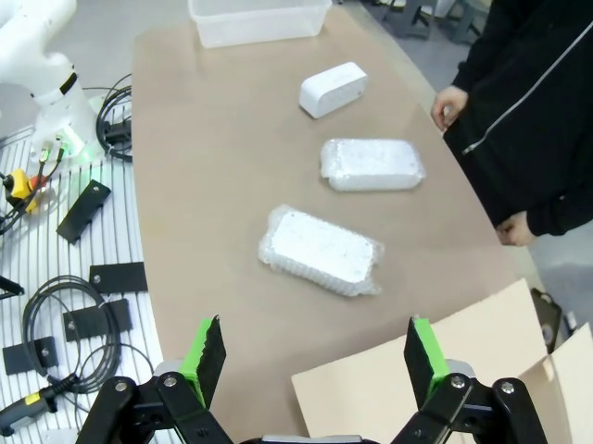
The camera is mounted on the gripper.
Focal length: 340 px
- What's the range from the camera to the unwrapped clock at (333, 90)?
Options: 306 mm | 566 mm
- 566 mm
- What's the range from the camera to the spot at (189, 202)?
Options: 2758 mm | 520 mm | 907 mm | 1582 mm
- 520 mm
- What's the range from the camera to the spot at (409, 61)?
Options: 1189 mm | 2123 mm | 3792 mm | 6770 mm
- 2123 mm
